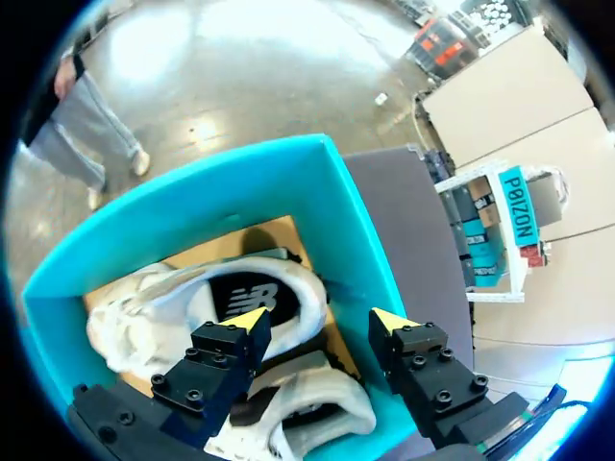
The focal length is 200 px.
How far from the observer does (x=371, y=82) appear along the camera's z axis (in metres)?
1.587

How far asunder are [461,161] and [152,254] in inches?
85.44

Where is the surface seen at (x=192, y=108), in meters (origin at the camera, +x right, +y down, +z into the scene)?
(-0.848, -0.847, 0.934)

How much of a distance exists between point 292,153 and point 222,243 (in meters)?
0.147

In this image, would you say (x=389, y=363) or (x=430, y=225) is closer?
(x=389, y=363)

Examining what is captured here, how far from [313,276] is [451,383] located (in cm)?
10.7

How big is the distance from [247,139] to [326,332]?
113.6 centimetres

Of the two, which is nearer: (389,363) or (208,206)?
(389,363)

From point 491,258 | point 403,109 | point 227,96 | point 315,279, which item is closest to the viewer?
point 315,279

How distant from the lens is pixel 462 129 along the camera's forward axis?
136.4cm

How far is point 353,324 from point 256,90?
1.541 metres

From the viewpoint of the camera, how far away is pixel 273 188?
0.159m

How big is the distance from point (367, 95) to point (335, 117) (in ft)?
1.861

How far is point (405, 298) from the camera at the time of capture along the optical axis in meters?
0.305

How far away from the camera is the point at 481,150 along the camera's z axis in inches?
49.53

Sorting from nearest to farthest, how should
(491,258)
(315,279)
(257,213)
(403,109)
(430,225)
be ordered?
(315,279)
(257,213)
(430,225)
(491,258)
(403,109)

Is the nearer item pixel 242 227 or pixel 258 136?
pixel 242 227

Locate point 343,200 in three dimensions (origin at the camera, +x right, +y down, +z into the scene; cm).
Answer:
(1.5, -2.4, 13.3)

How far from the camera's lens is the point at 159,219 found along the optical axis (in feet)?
0.366

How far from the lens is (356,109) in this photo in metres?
1.402

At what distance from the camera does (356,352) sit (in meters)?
0.225

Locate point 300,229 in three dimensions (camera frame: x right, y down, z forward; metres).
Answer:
(-0.024, -0.008, 0.237)

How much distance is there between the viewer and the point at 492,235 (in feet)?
2.813
